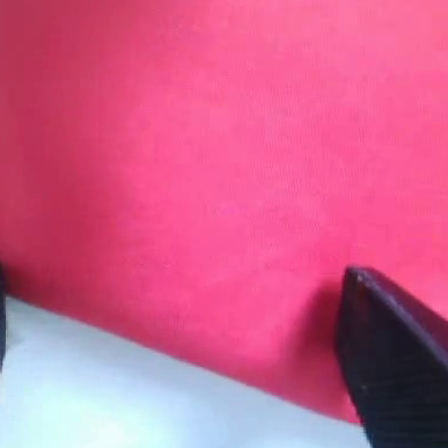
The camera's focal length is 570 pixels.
The photo places the red cloth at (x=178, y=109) at a depth of 11 centimetres.
For a straight-on approach to the red cloth, shift the end effector 0 centimetres to the right and 4 centimetres up.
